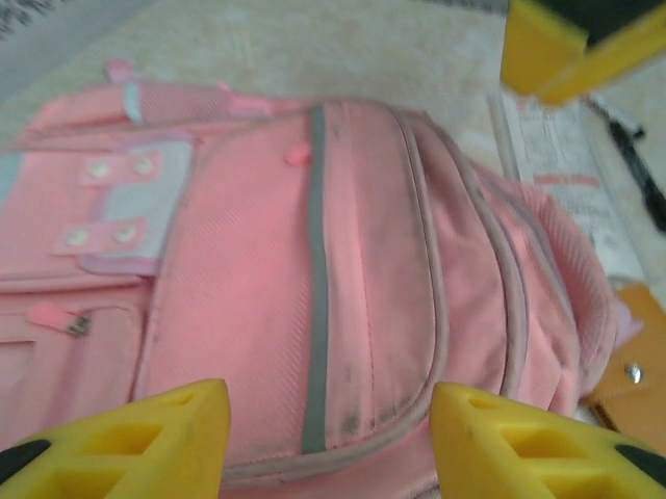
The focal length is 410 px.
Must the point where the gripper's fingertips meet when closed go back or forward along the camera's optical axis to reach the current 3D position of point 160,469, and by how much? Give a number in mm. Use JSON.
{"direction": "back", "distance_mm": 35}

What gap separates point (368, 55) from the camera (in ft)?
1.57

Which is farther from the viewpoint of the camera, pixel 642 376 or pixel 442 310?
pixel 642 376

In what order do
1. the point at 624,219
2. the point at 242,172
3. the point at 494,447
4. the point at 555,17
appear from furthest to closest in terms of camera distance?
the point at 624,219 → the point at 242,172 → the point at 555,17 → the point at 494,447

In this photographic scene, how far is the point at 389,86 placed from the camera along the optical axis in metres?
0.44

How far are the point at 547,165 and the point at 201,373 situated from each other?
342mm

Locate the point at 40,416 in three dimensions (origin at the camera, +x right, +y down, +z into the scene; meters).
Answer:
(-0.142, 0.081, 0.200)

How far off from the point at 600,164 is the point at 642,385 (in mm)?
214

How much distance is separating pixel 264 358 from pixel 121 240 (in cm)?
13.2

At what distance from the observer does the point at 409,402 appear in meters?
0.15

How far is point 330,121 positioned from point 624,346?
9.21 inches

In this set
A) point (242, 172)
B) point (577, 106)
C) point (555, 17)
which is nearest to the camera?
point (555, 17)

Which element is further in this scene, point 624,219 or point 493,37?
point 493,37

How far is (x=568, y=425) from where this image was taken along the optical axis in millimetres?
70

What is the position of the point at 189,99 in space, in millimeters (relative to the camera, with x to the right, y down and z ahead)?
(-115, -130, 344)

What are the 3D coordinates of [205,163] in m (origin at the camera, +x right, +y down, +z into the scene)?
(-0.084, -0.063, 0.286)

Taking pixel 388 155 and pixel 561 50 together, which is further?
pixel 388 155

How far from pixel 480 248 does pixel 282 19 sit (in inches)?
18.99

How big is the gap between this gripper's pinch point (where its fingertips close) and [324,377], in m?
0.08

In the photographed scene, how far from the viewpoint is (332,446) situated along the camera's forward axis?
156 mm

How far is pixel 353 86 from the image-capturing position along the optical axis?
0.44m

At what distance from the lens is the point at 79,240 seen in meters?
0.26

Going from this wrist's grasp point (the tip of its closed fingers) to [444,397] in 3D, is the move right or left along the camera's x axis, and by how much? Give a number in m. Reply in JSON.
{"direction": "right", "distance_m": 0.024}

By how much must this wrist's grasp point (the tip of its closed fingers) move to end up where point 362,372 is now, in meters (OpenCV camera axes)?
(0.014, 0.014, 0.071)

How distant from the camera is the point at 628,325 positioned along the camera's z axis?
262 millimetres

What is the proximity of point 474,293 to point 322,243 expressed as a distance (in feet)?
0.24

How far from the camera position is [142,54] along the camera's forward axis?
0.49 metres
